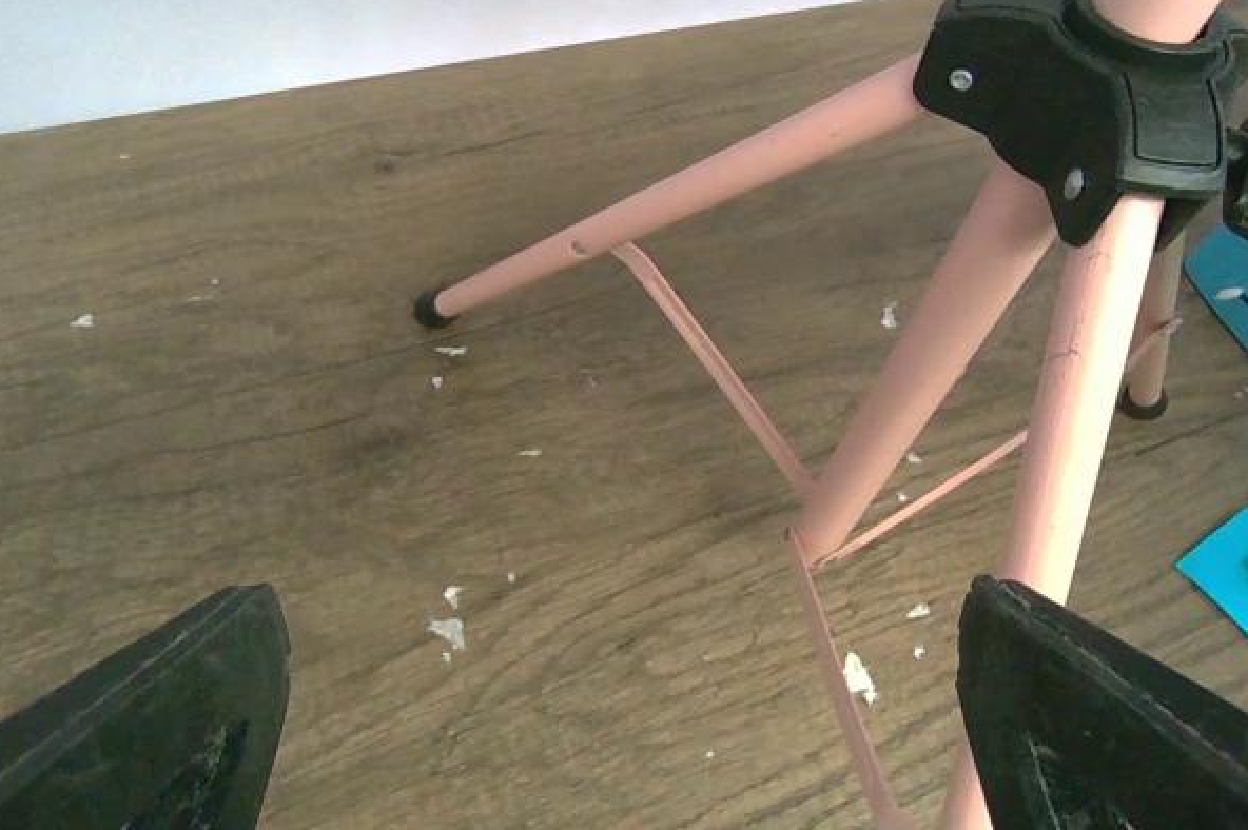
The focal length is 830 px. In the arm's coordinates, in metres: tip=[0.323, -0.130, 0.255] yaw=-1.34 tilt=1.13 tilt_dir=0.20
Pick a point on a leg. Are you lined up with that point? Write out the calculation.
Leg: at (694, 188)
Where the gripper would land if lowered straight down: below the image
Error right in the image ≈ 0.028 m
Error up in the image ≈ 0.157 m
Image right, in the arm's axes = (cos(yaw), sin(yaw)) = (cos(-1.34), sin(-1.34)) = (0.229, -0.973)
Image up, in the arm's axes = (-sin(yaw), cos(yaw)) = (0.973, 0.229)
Move = error right × image right + error up × image up = 0.028 × (0.229, -0.973) + 0.157 × (0.973, 0.229) = (0.159, 0.009) m
Target = tip + move = (0.323, -0.130) + (0.159, 0.009) = (0.482, -0.121) m
Length of the move = √(0.159² + 0.009²) = 0.159 m
Lined up (within 0.02 m)? 0.159 ≥ 0.02, so no
